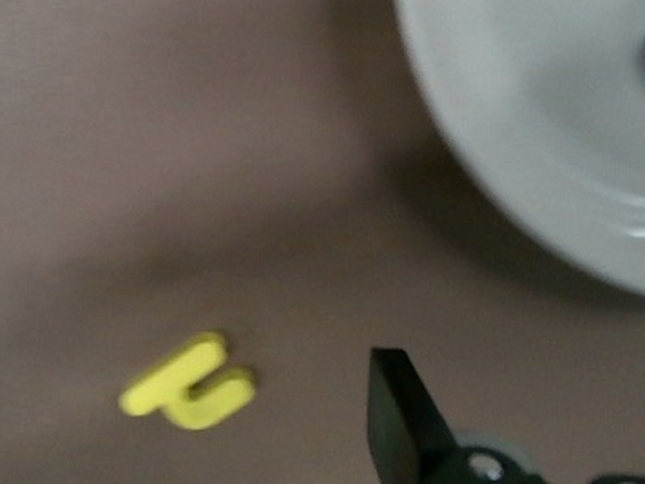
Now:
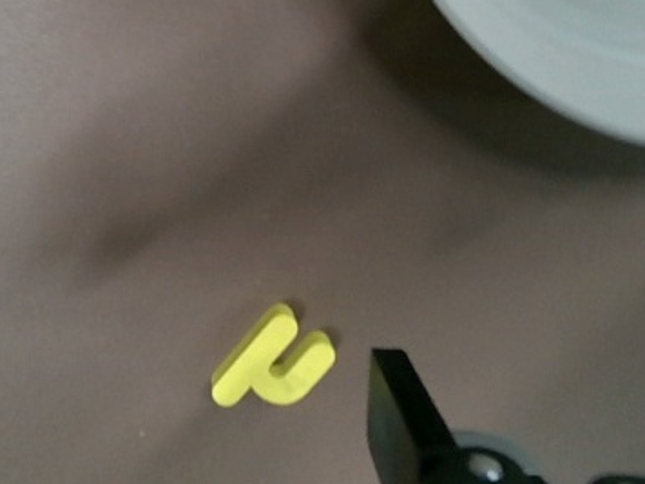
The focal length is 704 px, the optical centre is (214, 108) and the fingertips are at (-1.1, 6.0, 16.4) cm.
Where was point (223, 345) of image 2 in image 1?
[145, 357]
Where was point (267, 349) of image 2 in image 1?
[186, 373]
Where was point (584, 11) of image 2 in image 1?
[566, 136]
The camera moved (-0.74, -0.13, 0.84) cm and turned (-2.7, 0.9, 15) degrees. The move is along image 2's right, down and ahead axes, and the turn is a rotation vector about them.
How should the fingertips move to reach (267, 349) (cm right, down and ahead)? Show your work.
In image 1: (186, 373)
Lens distortion: small
With the camera's turn undone = (186, 373) rotated by (2.7, -0.9, -15) degrees = (240, 336)
Shift in x = 240 - 267 = -27 px
Pixels from centre = 240 - 214 = 26 px
Depth = (focal length * move right - pixels from centre * move ahead) / shift = (704 * (-0.74) - 26 * 0.84) / (-27) = (-520.96 - 21.84) / (-27) = -542.8 / (-27) = 20.1 cm
Right of the camera = (x - centre x) * depth / focal length = (267 - 214) * 20.1 / 704 = 1.5 cm
Down from the camera = (y - centre y) * depth / focal length = (349 - 108) * 20.1 / 704 = 6.9 cm
Offset = (right, down, depth) - fingertips = (1.5, 6.9, 20.1) - (-1.1, 6.0, 16.4) = (2.6, 0.9, 3.7) cm
Is that point where the fingertips would close? no
